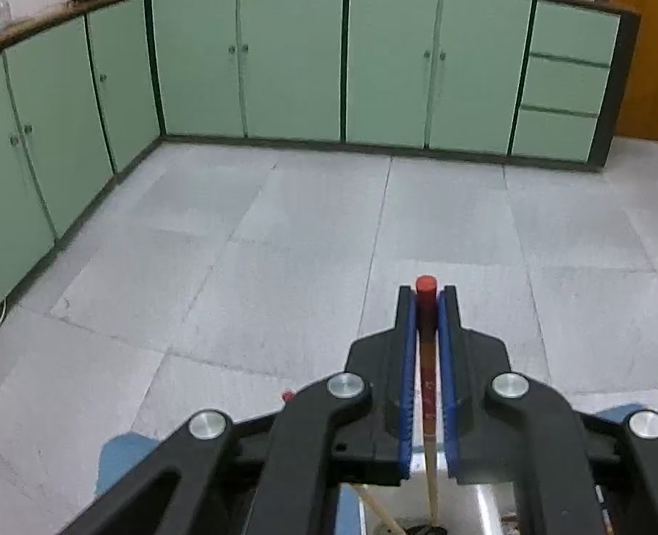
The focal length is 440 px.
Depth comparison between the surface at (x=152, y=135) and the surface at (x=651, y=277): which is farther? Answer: the surface at (x=152, y=135)
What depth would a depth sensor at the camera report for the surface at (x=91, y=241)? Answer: about 4.9 ft
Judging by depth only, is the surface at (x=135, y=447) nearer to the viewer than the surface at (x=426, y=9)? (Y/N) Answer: Y
